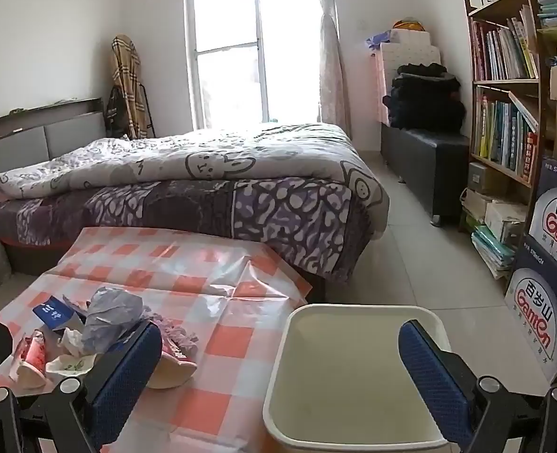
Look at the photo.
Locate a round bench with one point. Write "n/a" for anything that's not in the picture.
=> n/a
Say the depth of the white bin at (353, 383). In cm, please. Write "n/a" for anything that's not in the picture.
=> 45.7 cm
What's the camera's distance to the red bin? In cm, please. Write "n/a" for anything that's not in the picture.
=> n/a
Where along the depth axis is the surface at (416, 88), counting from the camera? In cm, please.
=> 150.0 cm
